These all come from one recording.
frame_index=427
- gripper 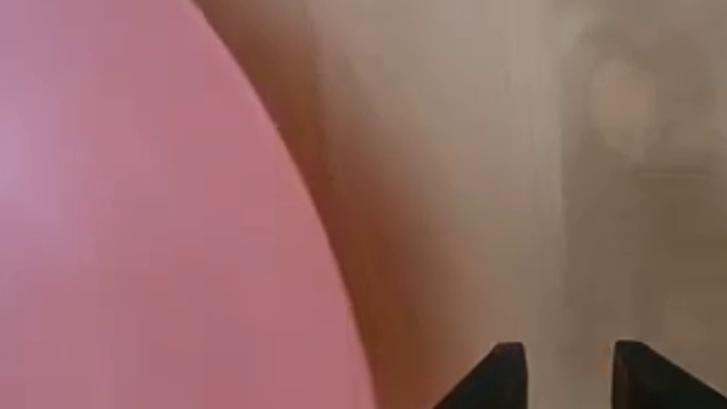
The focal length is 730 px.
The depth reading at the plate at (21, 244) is 19.6 centimeters.
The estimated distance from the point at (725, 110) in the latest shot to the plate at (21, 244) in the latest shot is 16.8 centimeters.
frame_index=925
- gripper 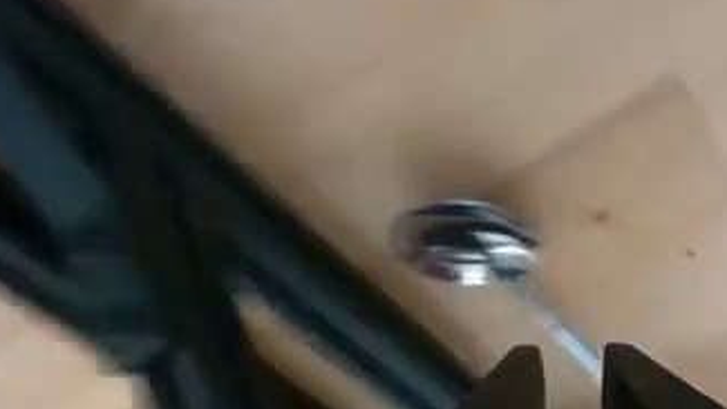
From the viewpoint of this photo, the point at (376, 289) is 24.8 centimeters away.
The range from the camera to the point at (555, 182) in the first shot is 12.1 centimeters.
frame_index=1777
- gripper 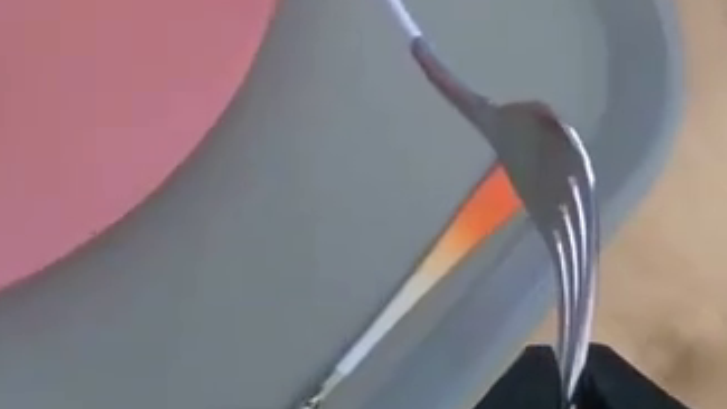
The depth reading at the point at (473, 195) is 25.2 centimeters.
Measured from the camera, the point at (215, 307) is 22.2 centimeters away.
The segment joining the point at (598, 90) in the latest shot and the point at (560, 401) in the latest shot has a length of 21.5 centimeters.
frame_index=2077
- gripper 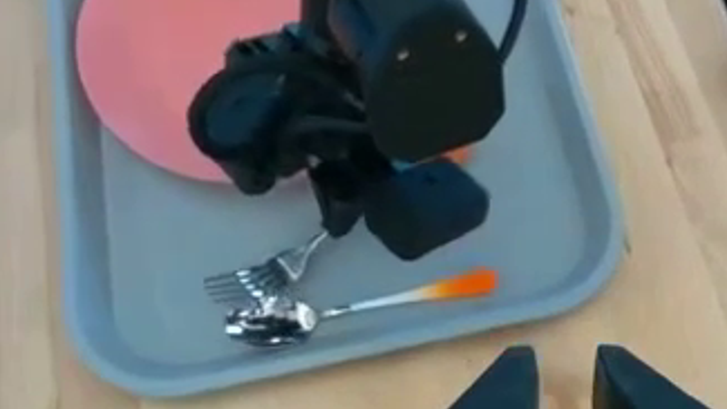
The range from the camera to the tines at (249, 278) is 49.1 centimeters.
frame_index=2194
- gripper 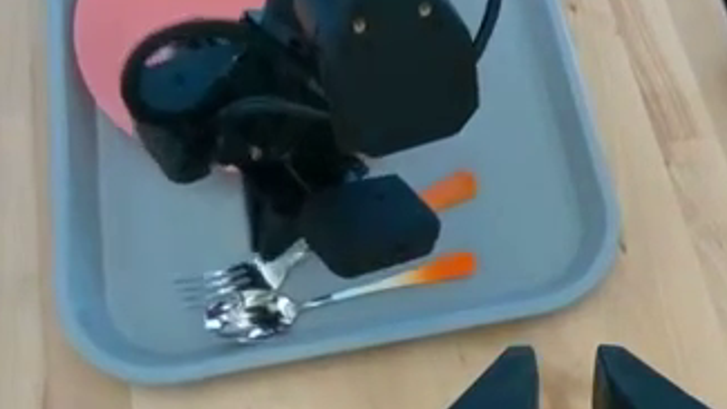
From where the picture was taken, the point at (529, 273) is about 47.6 centimeters away.
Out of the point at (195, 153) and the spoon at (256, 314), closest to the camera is the point at (195, 153).
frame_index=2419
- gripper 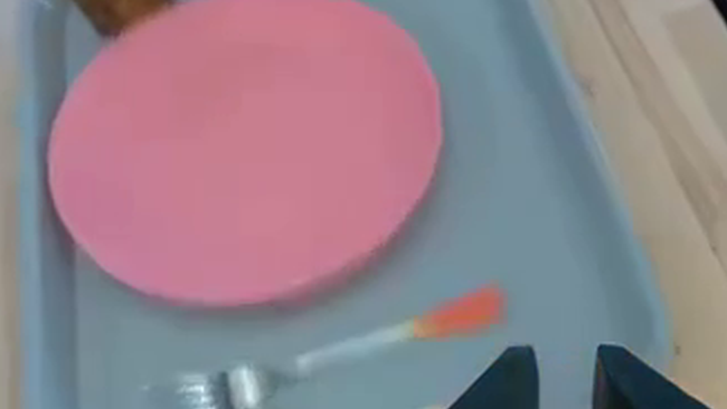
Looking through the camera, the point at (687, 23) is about 53.1 centimeters away.
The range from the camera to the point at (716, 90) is 49.7 centimeters.
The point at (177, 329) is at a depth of 44.9 centimeters.
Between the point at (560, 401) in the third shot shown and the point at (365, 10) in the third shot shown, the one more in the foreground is the point at (560, 401) in the third shot shown.
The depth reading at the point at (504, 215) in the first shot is 12.6 centimeters.
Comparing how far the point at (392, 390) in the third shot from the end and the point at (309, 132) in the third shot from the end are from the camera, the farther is the point at (392, 390) in the third shot from the end.
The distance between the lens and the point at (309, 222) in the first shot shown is 14.4 centimeters.
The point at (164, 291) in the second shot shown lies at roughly 18.0 centimeters from the camera.
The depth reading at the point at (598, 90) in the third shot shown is 27.4 centimeters.
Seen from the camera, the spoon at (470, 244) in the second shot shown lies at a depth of 21.9 centimeters.
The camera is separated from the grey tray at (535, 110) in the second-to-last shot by 52.5 centimeters.
